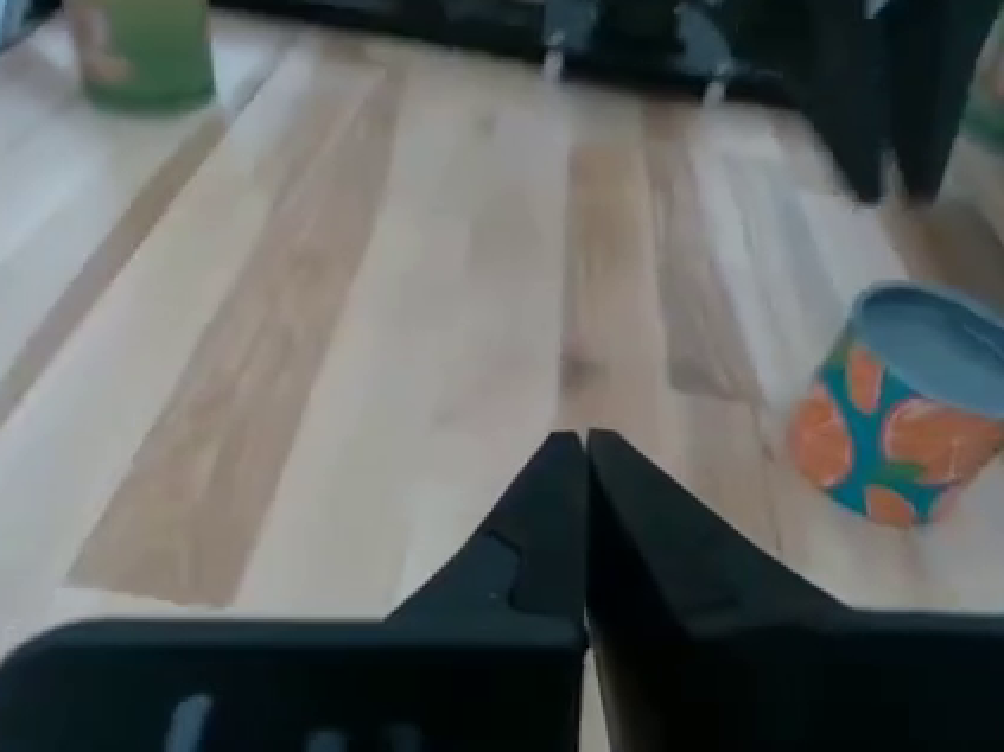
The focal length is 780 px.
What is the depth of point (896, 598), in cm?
24.6
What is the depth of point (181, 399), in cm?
26.5
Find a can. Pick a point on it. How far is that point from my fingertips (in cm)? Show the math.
Where the fingertips would meet: pixel (574, 469), depth ≈ 10.9 cm
Can: pixel (931, 378), depth ≈ 24.9 cm
Ahead = object depth − fingertip depth = 24.9 − 10.9 = 14.0 cm
Right of the fingertips ≈ 13.0 cm
Down from the fingertips ≈ -0.5 cm
Straight-line distance = √(ahead² + right² + down²) = √(14.0² + 13.0² + (-0.5)²) = 19.1 cm
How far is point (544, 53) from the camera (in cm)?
50.3
